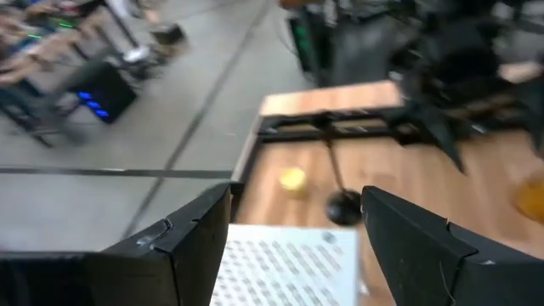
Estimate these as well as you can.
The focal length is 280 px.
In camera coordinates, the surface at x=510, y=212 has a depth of 42.8 cm.
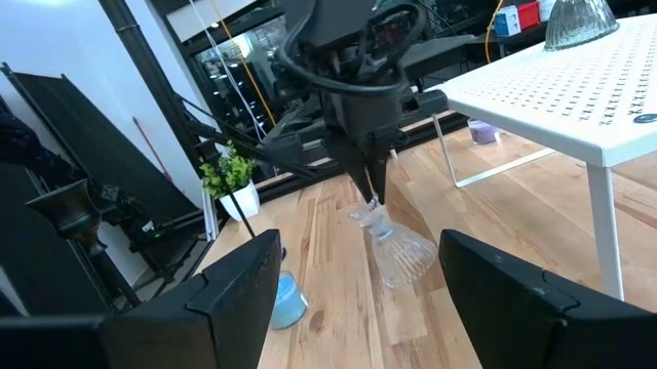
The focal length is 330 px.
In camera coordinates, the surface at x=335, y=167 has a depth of 77.6 cm.
